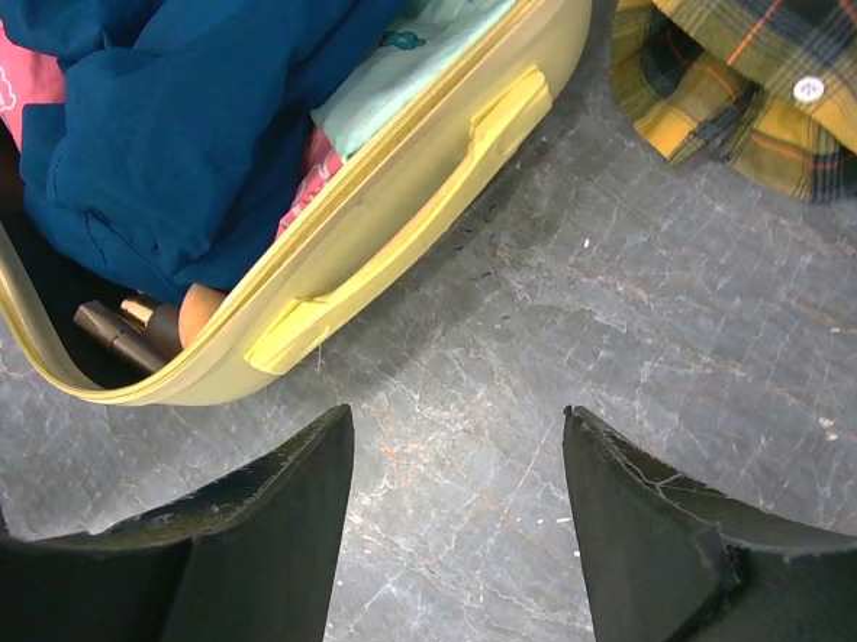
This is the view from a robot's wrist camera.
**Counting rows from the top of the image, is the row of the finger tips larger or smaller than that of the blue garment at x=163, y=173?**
larger

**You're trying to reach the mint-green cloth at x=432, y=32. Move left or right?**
left

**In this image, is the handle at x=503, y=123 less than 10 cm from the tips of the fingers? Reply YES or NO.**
NO

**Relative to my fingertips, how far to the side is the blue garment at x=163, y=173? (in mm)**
left by 137 mm

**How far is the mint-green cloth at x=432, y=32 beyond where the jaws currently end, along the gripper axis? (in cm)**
approx. 27.5 cm

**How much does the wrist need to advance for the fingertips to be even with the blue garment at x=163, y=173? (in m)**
approx. 0.147 m

